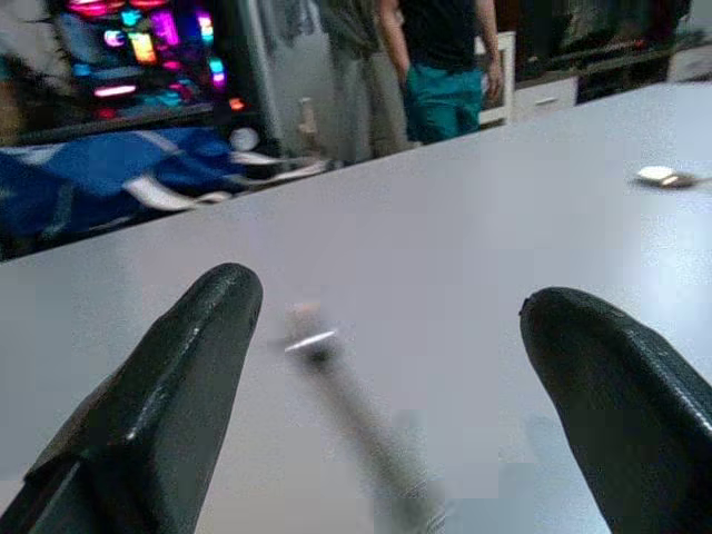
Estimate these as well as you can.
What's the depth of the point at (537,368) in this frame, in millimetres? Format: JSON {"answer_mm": 100}
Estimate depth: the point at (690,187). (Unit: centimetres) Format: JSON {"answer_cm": 51.8}
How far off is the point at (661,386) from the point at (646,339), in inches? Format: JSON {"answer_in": 0.4}
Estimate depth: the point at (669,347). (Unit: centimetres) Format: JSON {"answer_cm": 7.3}
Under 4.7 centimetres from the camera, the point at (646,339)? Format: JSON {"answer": false}
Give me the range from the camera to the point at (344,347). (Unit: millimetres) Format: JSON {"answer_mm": 327}
